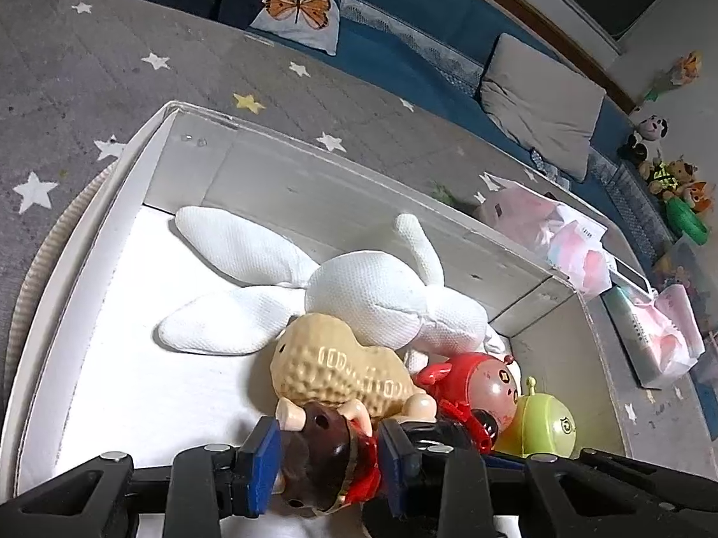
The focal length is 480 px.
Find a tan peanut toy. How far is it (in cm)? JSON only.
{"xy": [321, 362], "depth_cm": 19.1}
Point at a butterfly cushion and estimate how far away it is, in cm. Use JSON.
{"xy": [296, 11], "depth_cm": 118.8}
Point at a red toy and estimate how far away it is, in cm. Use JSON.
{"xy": [473, 388], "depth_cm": 22.2}
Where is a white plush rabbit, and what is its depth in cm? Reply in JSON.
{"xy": [392, 305], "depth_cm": 22.1}
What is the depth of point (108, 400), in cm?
17.8
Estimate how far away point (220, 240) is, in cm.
23.2
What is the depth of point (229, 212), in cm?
24.3
